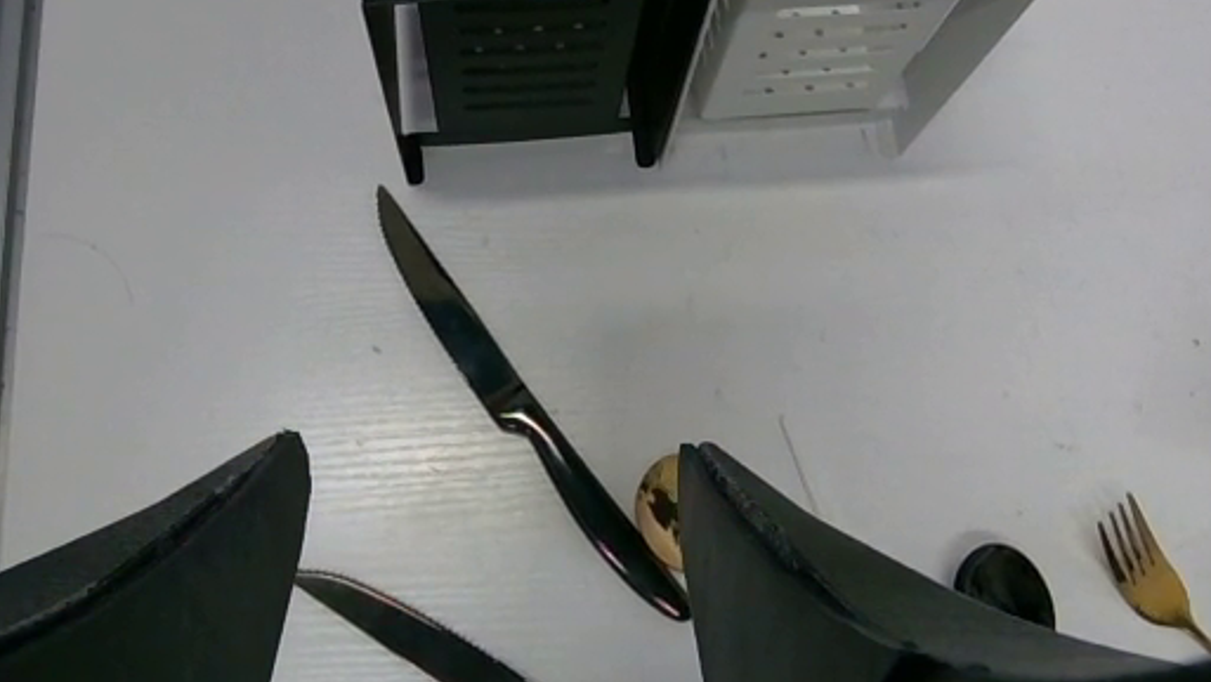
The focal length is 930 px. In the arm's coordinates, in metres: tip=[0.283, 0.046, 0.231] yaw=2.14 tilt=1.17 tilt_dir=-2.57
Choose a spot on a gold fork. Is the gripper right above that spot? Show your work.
Gold fork: pixel (1146, 576)
Where the gripper would land: (515, 552)
Offset right in the image ≈ 0.250 m
Offset up in the image ≈ -0.008 m
Image right, in the arm's axes = (cos(yaw), sin(yaw)) = (cos(2.14), sin(2.14)) = (-0.539, 0.842)
Image up, in the arm's axes = (-sin(yaw), cos(yaw)) = (-0.842, -0.539)
Move = offset right × image right + offset up × image up = 0.250 × (-0.539, 0.842) + (-0.008) × (-0.842, -0.539) = (-0.128, 0.215) m
New position = tip + move = (0.283, 0.046) + (-0.128, 0.215) = (0.155, 0.261) m
Distance to move = √((-0.128)² + 0.215²) = 0.250 m
Lined up (within 0.02 m)? 0.250 ≥ 0.02, so no
